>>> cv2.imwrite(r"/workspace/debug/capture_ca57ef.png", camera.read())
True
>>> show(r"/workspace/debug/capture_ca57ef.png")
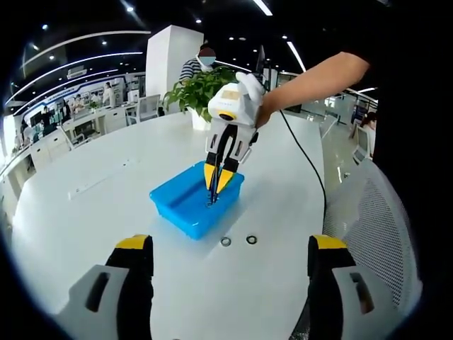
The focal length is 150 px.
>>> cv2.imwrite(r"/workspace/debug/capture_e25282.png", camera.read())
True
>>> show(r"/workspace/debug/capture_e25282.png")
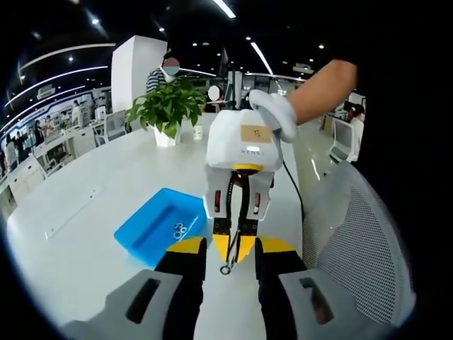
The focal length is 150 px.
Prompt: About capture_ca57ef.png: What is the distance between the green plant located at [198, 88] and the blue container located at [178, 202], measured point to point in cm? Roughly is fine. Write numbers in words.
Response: Fifty-four centimetres

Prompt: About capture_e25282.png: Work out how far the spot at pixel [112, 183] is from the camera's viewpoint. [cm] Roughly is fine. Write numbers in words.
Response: Forty centimetres

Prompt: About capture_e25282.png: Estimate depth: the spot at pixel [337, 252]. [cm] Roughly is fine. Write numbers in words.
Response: Nineteen centimetres

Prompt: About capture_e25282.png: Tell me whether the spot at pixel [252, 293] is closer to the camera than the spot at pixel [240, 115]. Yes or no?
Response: No

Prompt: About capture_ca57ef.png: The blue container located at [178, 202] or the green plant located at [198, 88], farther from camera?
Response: The green plant

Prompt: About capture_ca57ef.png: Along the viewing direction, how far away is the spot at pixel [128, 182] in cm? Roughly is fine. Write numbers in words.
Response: Thirty-five centimetres

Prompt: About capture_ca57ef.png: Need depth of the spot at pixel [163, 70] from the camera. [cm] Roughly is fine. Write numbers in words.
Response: Two hundred forty-one centimetres

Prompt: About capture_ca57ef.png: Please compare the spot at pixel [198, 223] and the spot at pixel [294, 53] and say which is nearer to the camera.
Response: The spot at pixel [198, 223]

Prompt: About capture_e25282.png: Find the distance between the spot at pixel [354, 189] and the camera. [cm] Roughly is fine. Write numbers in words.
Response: Twenty-two centimetres

